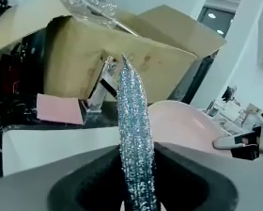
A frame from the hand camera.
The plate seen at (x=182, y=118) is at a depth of 37 centimeters.
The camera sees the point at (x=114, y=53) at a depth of 37 centimeters.
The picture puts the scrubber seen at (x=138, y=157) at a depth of 9 centimeters.
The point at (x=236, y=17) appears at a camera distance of 117 centimeters.
